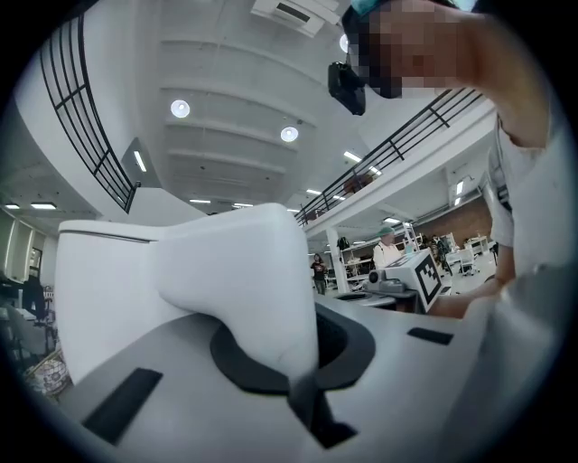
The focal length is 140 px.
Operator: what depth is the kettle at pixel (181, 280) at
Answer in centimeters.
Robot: 6.8 cm.
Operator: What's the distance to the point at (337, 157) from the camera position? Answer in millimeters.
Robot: 4155 mm.
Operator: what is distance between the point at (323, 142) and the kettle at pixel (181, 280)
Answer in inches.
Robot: 184.9 in.
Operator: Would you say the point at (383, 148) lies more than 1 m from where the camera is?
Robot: Yes.
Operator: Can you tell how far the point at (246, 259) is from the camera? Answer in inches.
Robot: 2.5 in.
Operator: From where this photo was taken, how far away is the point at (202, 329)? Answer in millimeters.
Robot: 62 mm.
